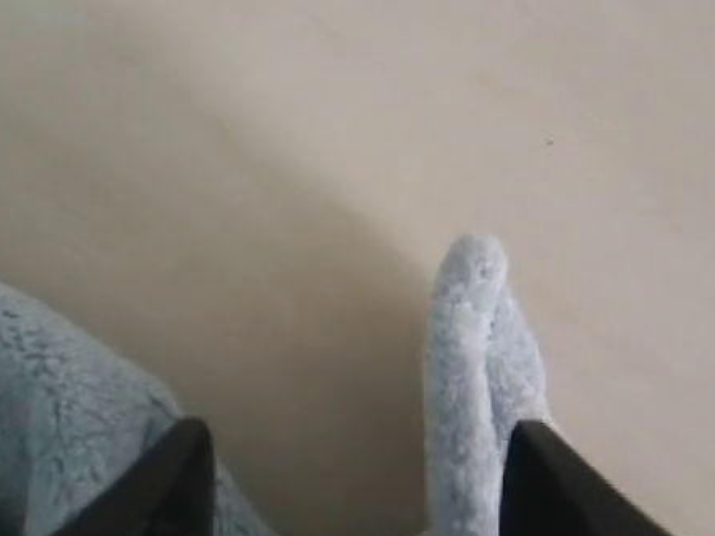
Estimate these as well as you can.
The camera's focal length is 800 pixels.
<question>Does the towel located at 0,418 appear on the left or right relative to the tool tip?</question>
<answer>left</answer>
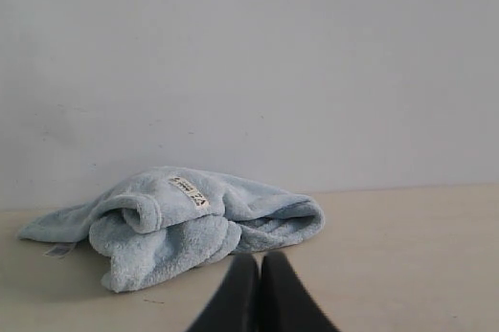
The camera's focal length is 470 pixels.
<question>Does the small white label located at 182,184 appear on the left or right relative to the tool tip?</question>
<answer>left</answer>
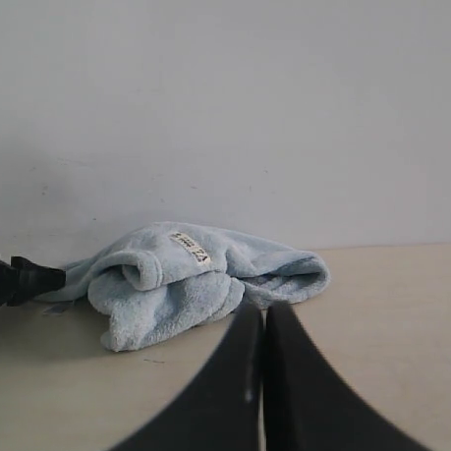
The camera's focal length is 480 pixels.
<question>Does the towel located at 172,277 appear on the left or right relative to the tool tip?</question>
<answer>left</answer>
